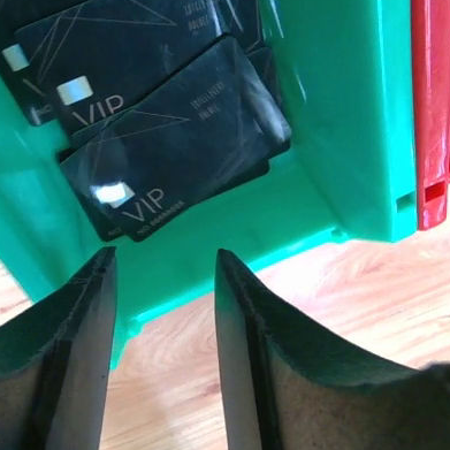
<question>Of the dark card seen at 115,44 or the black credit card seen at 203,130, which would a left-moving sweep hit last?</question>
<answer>the dark card</answer>
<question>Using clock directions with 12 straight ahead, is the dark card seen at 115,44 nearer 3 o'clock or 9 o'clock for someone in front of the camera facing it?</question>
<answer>3 o'clock</answer>
